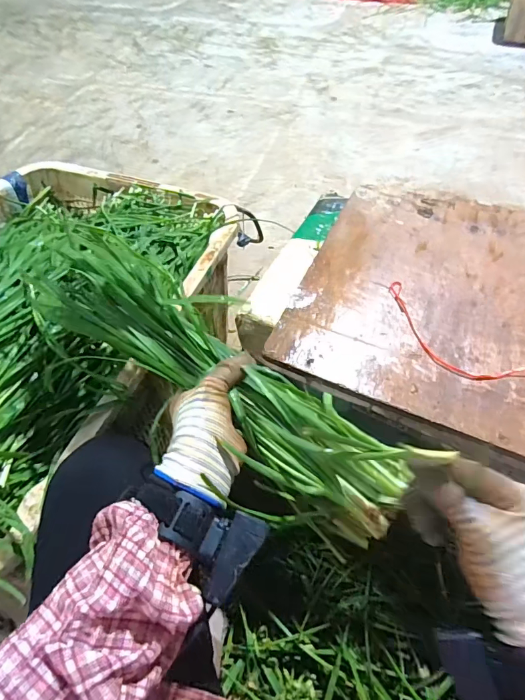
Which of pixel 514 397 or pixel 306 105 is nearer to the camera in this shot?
pixel 514 397

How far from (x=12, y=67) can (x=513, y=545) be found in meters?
2.74

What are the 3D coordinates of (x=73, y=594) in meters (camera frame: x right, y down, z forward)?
(-0.128, 0.167, 0.289)

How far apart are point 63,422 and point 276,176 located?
4.064 ft

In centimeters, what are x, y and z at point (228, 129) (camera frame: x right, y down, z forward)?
(-13.6, -88.5, 170.7)

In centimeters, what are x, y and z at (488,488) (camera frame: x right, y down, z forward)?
(16.5, 10.1, 31.0)

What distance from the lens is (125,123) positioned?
1723 mm

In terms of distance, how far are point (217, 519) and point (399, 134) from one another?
5.889 feet

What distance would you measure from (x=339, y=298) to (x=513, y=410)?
250mm

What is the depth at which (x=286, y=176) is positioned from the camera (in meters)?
1.51

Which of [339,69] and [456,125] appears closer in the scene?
[456,125]

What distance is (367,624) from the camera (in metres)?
0.59

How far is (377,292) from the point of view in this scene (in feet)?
1.94

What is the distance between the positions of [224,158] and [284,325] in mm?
1246

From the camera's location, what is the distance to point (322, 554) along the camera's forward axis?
67.1 centimetres

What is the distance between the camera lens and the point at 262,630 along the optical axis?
0.62 metres

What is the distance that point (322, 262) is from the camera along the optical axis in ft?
2.06

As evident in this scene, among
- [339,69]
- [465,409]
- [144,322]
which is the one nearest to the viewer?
[144,322]

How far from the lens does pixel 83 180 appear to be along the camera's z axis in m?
0.83

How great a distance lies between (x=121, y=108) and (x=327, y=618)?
1.97 m

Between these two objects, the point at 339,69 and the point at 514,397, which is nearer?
the point at 514,397

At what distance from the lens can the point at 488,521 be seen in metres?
0.30

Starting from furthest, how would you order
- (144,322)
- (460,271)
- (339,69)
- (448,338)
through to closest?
(339,69)
(460,271)
(448,338)
(144,322)
